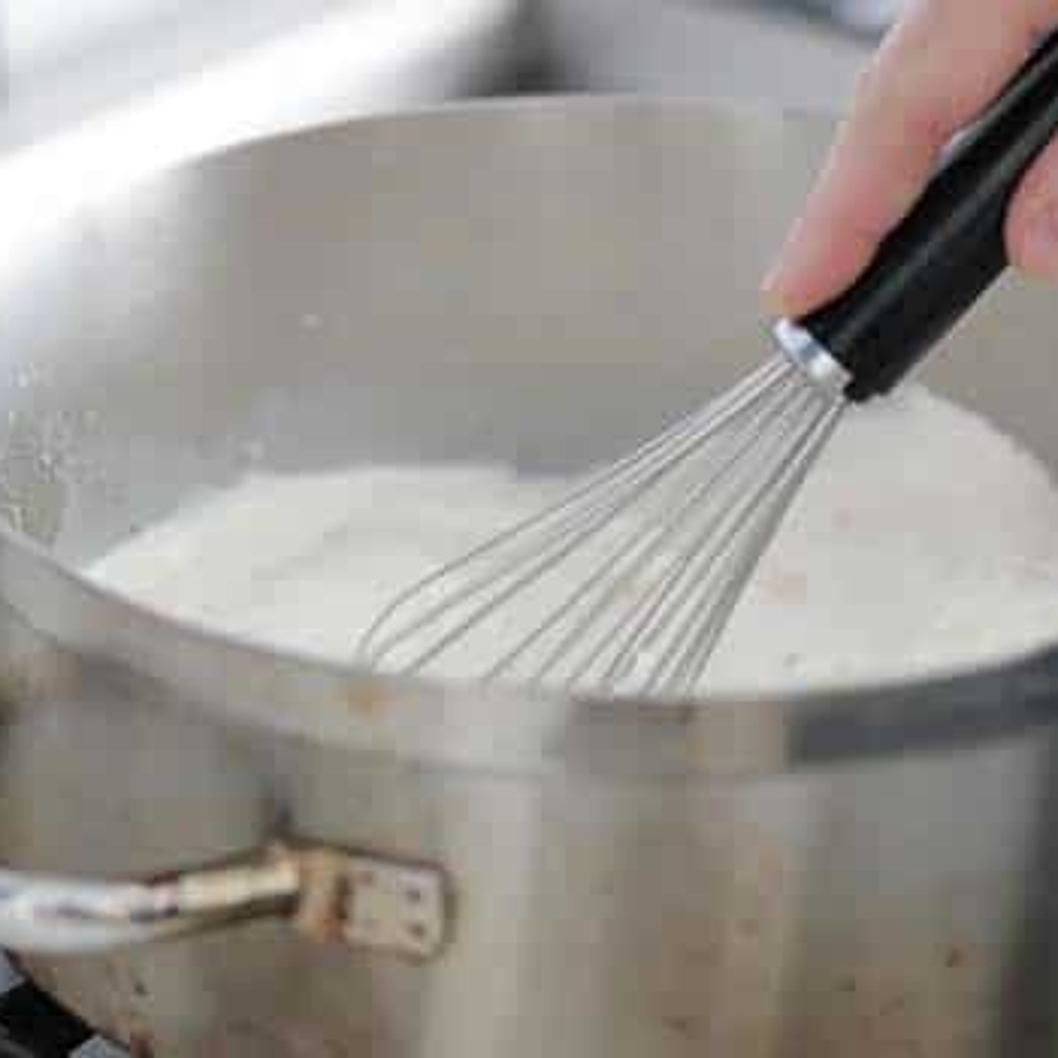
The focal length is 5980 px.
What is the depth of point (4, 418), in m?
1.129
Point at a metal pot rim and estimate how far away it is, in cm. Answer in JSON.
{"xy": [838, 714], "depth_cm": 98.3}
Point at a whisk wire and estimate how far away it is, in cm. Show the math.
Location: (630, 560)
Edge pixels: (394, 669), (835, 397)
Size in the image = sqrt((835 - 394)^2 + (669 - 397)^2) = 518 px
True size ≈ 9.8 cm
Depth = focal length * true size / size in the image = 5980 * 9.8 / 518 = 113.1 cm
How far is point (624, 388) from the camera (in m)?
1.247
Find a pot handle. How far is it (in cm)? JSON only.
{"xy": [64, 899], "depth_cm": 97.4}
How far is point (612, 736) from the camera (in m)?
0.979
